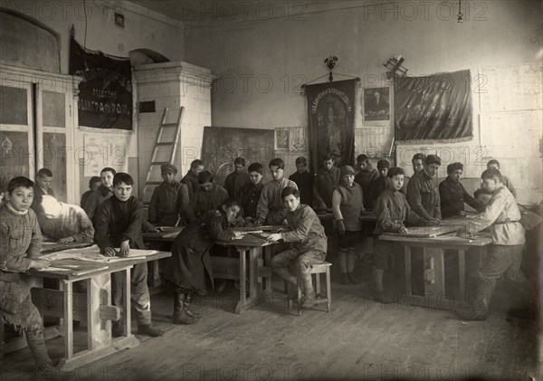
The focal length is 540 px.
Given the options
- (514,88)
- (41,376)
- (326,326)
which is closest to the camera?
(41,376)

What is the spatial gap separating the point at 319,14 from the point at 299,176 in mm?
3281

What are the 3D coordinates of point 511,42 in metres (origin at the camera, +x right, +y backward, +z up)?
(3.93, -8.90, 2.43)

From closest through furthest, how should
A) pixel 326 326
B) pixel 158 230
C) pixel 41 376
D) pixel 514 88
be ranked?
pixel 41 376 < pixel 326 326 < pixel 158 230 < pixel 514 88

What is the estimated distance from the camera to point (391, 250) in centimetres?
673

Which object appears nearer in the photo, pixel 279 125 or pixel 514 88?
pixel 514 88

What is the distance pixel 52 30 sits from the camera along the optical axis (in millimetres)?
8766

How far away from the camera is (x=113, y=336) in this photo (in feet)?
17.5

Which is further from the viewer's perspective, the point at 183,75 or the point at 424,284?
the point at 183,75

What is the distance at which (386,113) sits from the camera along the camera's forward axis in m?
9.93

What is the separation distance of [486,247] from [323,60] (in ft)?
17.1

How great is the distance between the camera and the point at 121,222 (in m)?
5.38

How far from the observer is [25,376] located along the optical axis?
14.4 ft

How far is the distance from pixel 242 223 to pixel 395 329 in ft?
8.49

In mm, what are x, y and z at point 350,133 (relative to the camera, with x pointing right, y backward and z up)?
(1483, -10188, 1067)

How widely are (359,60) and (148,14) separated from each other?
167 inches

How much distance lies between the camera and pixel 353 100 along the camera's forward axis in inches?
400

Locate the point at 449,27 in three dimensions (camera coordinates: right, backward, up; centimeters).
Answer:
(307, -938, 281)

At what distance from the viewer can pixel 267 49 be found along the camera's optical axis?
1098 cm

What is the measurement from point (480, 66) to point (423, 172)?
284 cm

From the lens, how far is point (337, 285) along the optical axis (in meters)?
7.48

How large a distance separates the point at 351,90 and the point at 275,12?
228 cm

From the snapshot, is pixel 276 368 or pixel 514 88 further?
pixel 514 88
